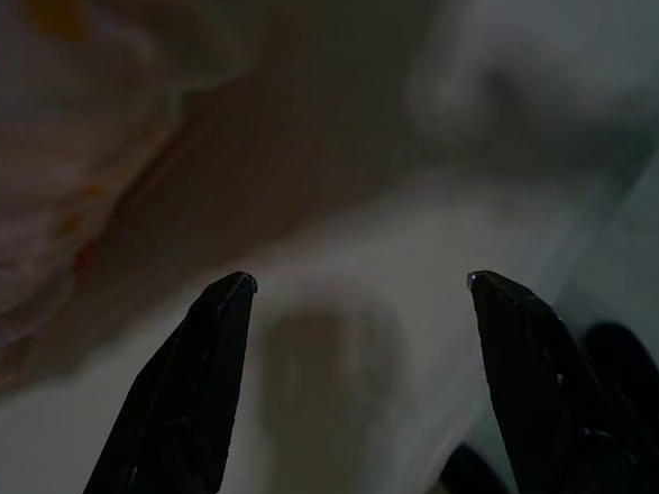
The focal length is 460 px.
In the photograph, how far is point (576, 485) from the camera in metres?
0.07

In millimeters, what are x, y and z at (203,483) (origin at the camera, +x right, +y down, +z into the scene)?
(-21, 40, 78)

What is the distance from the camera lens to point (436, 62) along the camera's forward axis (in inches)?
9.38

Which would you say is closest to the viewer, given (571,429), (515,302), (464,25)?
(571,429)

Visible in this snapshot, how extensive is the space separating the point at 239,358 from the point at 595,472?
6.8cm

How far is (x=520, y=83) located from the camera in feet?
0.82

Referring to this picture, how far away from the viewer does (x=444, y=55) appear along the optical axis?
0.24m

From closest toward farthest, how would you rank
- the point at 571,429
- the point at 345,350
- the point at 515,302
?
the point at 571,429 → the point at 515,302 → the point at 345,350

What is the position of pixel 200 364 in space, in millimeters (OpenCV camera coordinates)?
(-22, 20, 78)

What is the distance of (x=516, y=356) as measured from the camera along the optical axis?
0.09 meters

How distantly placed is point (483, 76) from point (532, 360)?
202mm

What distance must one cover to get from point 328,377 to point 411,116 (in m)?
0.17

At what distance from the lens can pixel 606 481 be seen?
67 mm

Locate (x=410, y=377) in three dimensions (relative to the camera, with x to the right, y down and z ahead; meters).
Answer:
(0.052, 0.083, 0.296)

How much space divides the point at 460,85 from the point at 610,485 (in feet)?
0.71

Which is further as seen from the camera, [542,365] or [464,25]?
[464,25]

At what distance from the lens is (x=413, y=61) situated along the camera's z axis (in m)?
0.24

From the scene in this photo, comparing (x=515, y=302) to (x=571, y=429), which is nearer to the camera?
(x=571, y=429)

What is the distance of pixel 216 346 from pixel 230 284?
0.02 meters

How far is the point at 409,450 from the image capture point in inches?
11.52

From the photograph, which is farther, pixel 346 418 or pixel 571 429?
pixel 346 418

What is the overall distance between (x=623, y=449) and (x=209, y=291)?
7.7 centimetres

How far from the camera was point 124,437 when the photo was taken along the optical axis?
0.223 ft
